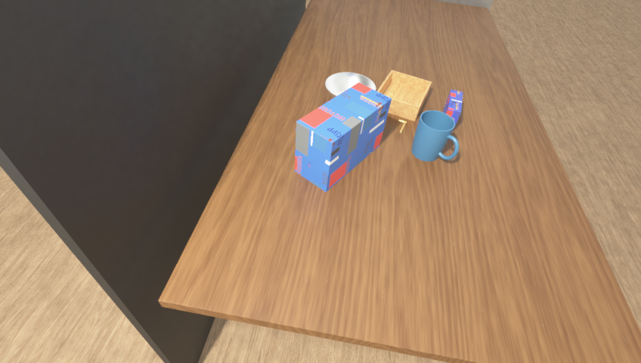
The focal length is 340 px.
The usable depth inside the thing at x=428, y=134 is 10.4cm.
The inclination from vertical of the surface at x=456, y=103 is 90 degrees.
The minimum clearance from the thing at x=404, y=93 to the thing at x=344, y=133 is 14.5cm.
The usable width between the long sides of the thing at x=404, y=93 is 12.7cm.
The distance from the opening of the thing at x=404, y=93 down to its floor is 4.3cm.
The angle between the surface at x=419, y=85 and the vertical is 0 degrees.
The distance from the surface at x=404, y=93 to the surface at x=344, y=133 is 50.9cm.
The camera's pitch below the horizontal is 47 degrees.
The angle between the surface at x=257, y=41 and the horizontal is 90 degrees.
